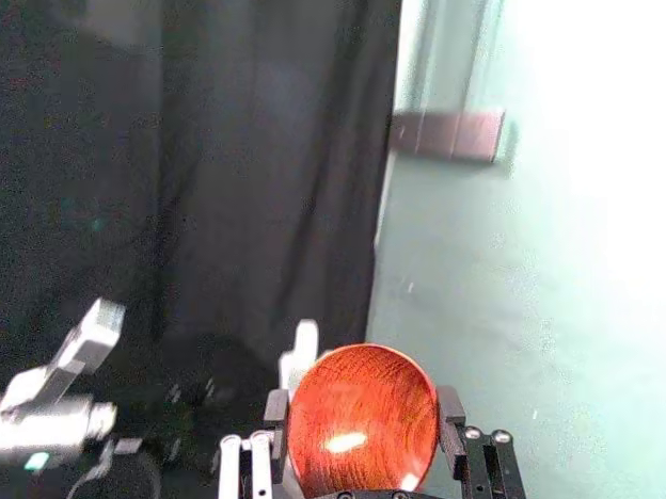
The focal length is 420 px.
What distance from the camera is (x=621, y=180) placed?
640mm

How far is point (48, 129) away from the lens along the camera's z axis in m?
0.659

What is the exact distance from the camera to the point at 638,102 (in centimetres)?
62.1

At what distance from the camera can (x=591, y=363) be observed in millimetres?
676

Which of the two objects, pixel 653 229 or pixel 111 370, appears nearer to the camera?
pixel 653 229

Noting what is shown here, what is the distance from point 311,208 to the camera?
95.0 cm

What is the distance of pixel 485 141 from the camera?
2.502ft

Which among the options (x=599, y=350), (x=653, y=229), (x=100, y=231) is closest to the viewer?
(x=653, y=229)

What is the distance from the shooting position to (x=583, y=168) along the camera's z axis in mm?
680

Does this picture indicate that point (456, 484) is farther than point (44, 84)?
Yes

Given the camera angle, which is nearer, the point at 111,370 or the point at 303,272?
the point at 111,370

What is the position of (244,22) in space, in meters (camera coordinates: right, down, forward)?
(-0.163, -0.420, 0.772)

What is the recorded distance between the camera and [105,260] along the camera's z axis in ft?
2.473

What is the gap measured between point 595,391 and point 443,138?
0.519 meters

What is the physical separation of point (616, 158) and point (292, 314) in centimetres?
70.8

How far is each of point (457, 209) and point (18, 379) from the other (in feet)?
2.445

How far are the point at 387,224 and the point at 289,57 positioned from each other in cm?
42.1

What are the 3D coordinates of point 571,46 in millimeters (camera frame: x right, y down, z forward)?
(393, -336, 686)

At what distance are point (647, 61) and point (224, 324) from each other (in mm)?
893

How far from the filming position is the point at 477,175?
82.0cm

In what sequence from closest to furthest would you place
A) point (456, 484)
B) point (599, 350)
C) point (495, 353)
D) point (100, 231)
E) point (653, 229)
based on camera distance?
point (653, 229) < point (599, 350) < point (100, 231) < point (495, 353) < point (456, 484)

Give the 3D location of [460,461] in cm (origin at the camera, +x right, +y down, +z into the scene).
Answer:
(3.9, 6.5, 12.8)

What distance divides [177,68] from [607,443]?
3.103 ft
